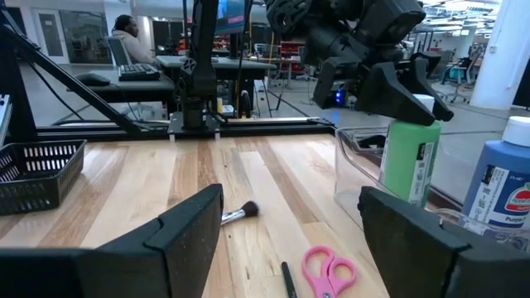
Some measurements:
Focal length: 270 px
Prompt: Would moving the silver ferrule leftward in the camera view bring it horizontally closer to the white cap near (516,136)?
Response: no

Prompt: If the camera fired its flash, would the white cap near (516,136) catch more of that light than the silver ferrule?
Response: yes

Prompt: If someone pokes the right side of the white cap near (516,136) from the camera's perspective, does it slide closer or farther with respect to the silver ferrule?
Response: closer

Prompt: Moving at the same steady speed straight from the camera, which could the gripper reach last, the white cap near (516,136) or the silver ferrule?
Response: the silver ferrule

